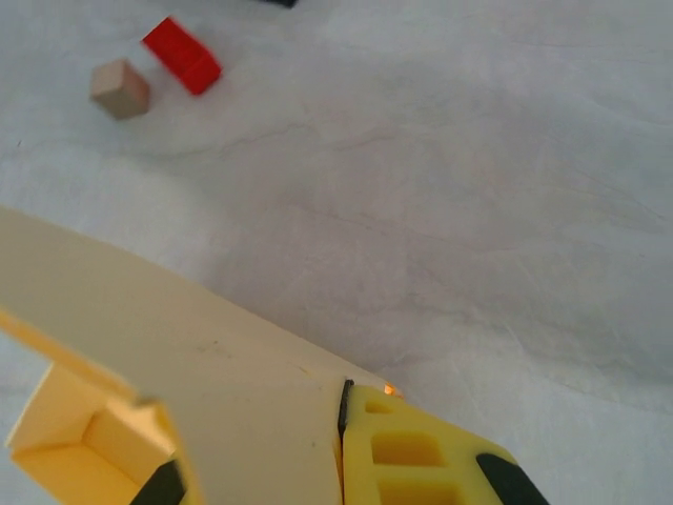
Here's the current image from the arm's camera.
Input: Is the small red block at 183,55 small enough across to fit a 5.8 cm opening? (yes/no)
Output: yes
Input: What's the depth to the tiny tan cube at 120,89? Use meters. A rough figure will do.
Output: 0.31 m, roughly.
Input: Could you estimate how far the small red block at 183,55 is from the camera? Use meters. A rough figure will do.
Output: Maybe 0.31 m.
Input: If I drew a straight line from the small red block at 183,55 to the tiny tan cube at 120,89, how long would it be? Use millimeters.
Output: It comes to 54 mm.
